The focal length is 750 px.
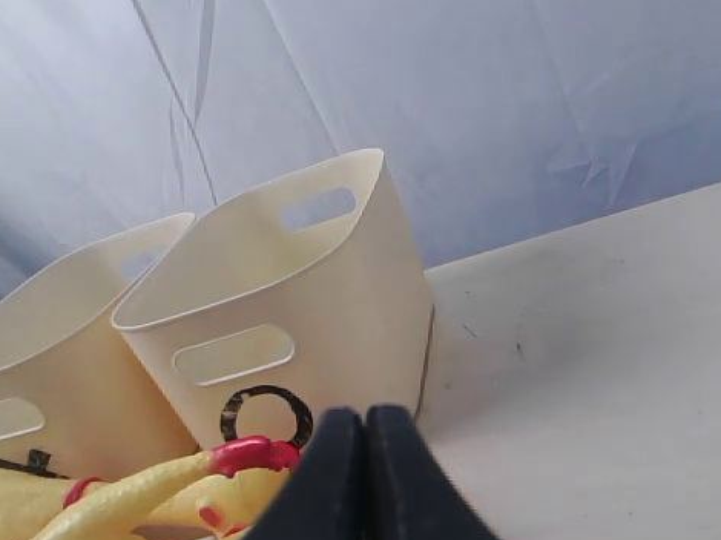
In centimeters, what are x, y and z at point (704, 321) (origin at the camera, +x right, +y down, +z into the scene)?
(22.3, 3.3, 49.2)

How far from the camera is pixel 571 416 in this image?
46.2cm

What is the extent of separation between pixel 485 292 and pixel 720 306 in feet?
0.65

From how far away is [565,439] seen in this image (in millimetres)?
446

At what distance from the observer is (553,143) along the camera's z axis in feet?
2.65

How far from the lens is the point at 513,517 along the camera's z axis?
408mm

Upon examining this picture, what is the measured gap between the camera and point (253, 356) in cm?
46.5

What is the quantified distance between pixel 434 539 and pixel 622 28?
753 mm

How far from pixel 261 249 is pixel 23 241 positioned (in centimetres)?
46.9

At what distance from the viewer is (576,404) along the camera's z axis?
47.1 centimetres

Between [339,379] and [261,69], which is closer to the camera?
[339,379]

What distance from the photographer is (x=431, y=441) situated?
494 mm

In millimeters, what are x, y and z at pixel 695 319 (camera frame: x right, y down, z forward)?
(220, 33, 498)

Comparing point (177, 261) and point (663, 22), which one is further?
point (663, 22)

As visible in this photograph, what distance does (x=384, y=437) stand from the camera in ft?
0.34

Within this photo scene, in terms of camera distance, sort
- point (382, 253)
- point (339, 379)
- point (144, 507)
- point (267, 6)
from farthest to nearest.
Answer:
1. point (267, 6)
2. point (382, 253)
3. point (339, 379)
4. point (144, 507)

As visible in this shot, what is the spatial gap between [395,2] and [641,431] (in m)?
0.51

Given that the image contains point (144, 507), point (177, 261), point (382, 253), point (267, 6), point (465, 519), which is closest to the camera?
point (465, 519)

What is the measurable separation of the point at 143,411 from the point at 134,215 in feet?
1.52

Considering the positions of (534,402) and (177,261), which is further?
(177,261)

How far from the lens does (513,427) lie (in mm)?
474

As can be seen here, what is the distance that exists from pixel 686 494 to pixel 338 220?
0.38 m

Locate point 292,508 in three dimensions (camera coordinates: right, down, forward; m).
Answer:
(-0.008, 0.027, 0.086)
